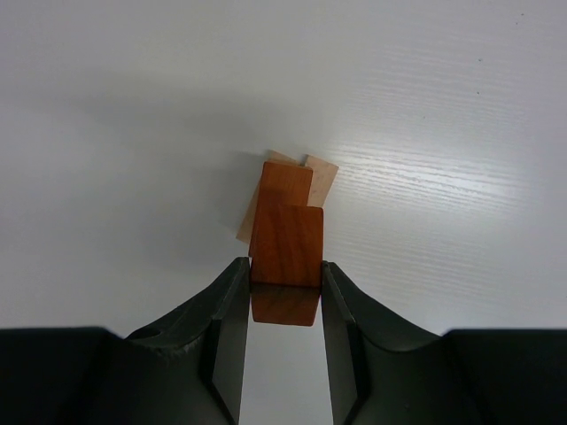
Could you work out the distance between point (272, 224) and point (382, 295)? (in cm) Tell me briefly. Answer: I get 17.8 centimeters.
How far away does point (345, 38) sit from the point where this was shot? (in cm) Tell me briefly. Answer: Around 25.9 centimeters.
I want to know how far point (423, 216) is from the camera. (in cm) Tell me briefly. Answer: 27.7 centimeters or so.
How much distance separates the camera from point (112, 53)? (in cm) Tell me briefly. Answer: Somewhere near 27.1 centimeters.
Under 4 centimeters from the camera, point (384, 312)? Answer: nope
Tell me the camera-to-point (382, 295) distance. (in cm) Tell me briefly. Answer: Close to 29.1 centimeters.
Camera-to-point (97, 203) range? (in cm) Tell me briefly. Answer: It's roughly 29.2 centimeters from the lens.
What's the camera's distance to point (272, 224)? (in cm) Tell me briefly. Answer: Approximately 14.7 centimeters.
